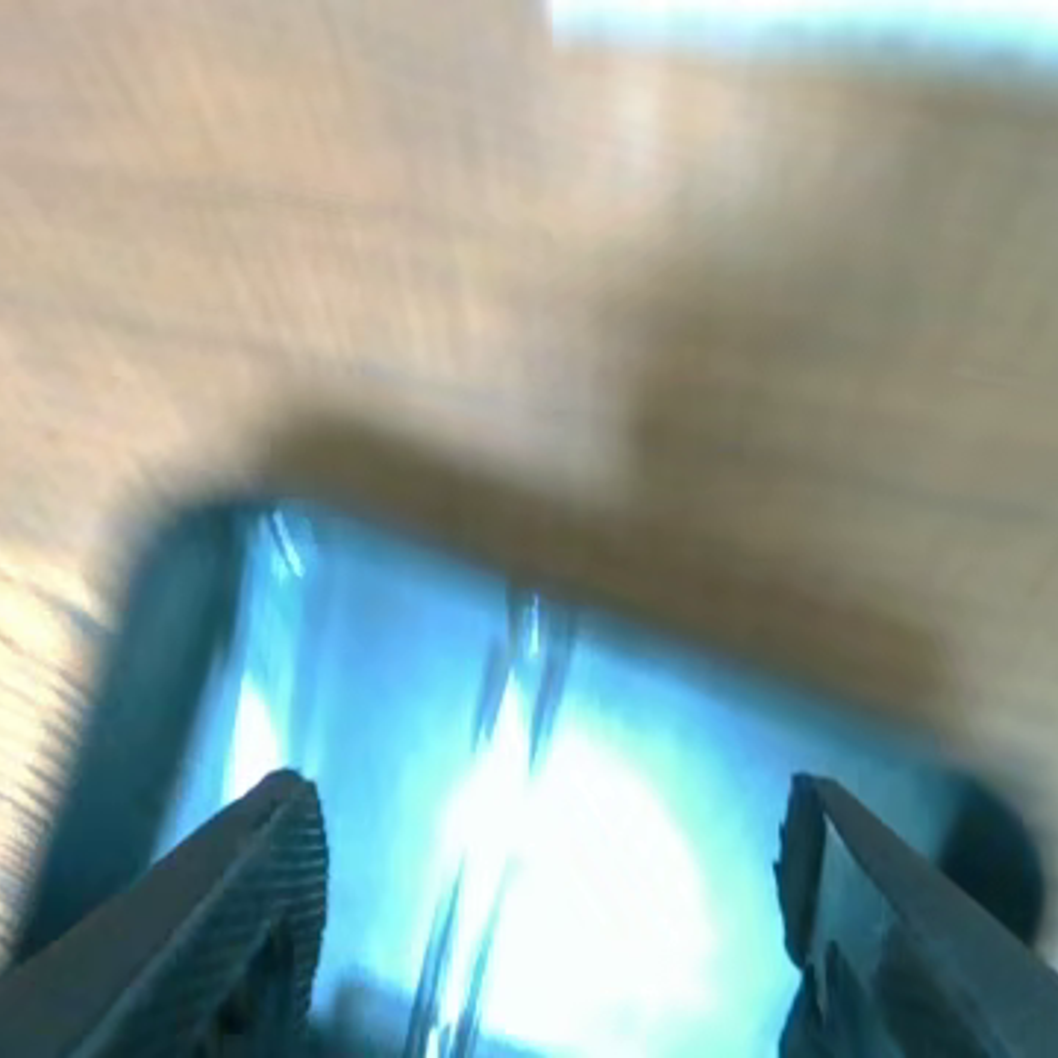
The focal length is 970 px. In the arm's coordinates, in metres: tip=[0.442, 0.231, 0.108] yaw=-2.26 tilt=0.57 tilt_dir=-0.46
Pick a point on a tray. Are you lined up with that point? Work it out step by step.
Tray: pixel (174, 677)
Going straight down, the gripper lands at: (628, 708)
Error right in the image ≈ -0.103 m
Error up in the image ≈ 0.004 m
Image right, in the arm's axes = (cos(yaw), sin(yaw)) = (cos(-2.26), sin(-2.26)) = (-0.636, -0.772)
Image up, in the arm's axes = (-sin(yaw), cos(yaw)) = (0.772, -0.636)
Move = error right * image right + error up * image up = -0.103 * (-0.636, -0.772) + 0.004 * (0.772, -0.636) = (0.069, 0.077) m
New position = tip + move = (0.442, 0.231) + (0.069, 0.077) = (0.511, 0.308) m
Length of the move = sqrt(0.069^2 + 0.077^2) = 0.103 m
Lined up (within 0.02 m)? 0.103 >= 0.02, so no
